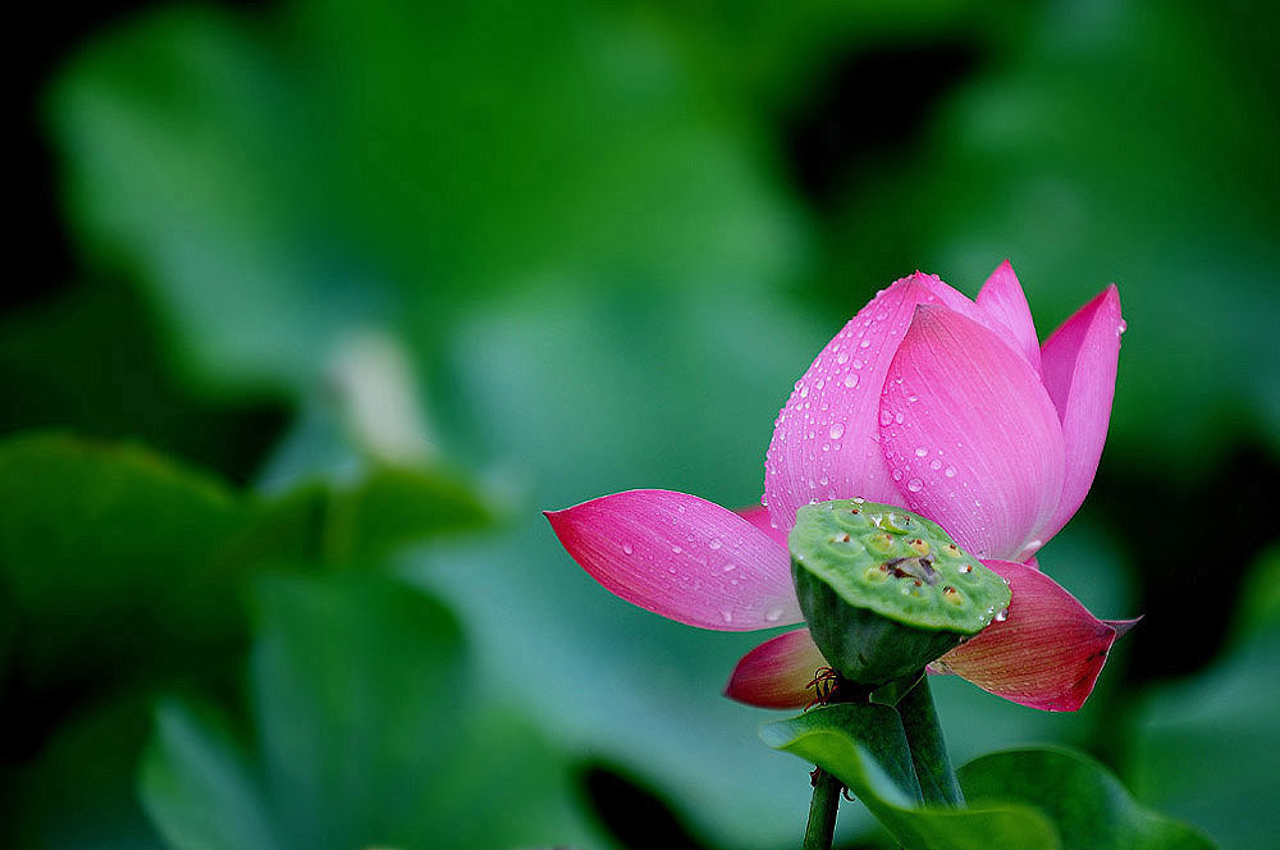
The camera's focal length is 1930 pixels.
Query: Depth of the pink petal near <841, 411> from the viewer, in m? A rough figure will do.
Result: 0.66
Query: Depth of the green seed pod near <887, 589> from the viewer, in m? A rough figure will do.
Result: 0.59
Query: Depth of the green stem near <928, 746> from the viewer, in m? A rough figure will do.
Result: 0.65
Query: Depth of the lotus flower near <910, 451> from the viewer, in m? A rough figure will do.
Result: 0.66
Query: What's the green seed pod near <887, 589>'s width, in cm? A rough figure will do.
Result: 7
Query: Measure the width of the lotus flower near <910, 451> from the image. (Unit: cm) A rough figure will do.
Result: 18
